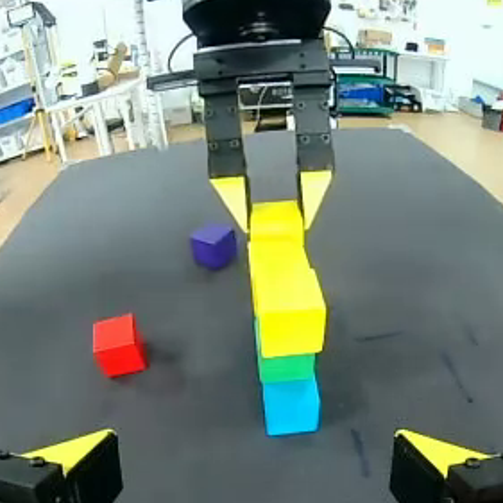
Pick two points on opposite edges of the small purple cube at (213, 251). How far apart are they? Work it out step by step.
Physical size ≈ 4.1 cm
Endpoints: (213, 224), (213, 269)
Size in the image = 269 - 224 = 45 px
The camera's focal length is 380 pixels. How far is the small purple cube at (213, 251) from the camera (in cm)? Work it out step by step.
Depth = focal length · physical size / size in the image = 380 · 4.1 / 45 = 34.6 cm
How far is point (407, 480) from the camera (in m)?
0.089
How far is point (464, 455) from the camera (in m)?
0.078
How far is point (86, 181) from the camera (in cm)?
55.1
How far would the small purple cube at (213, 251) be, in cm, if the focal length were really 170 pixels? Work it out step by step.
Depth = focal length · physical size / size in the image = 170 · 4.1 / 45 = 15.5 cm
